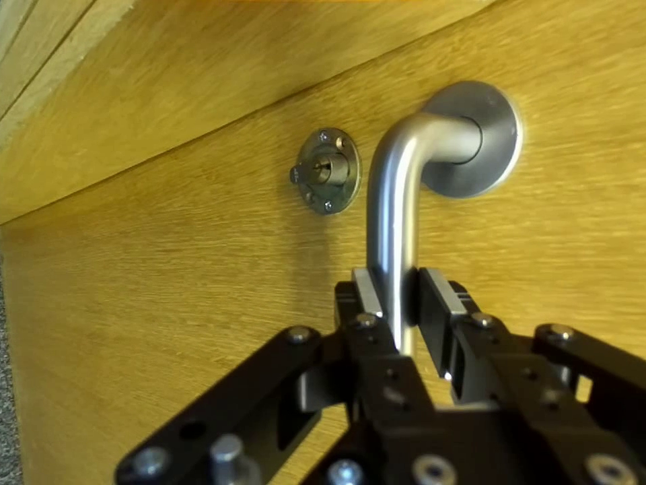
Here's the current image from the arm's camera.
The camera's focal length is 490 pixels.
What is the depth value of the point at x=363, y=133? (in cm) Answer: 24.8
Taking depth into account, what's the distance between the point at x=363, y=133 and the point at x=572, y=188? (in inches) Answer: 4.1
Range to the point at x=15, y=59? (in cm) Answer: 29.1
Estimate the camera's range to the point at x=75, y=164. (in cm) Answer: 42.3
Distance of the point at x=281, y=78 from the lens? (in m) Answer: 0.251
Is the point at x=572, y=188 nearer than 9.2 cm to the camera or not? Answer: No.
